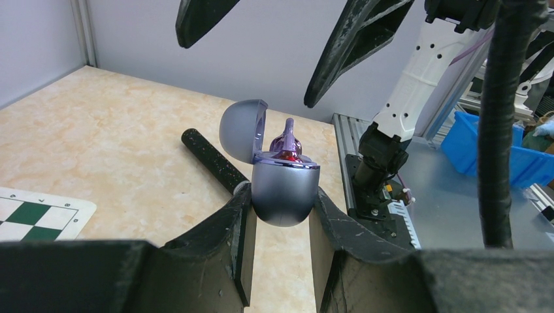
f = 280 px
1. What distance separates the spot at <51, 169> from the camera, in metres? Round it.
0.47 m
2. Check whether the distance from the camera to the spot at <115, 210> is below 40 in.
yes
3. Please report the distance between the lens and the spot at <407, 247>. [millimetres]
500 mm
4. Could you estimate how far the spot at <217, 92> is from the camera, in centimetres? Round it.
85 cm
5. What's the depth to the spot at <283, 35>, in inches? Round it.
29 in
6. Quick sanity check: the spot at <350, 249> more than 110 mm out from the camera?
no
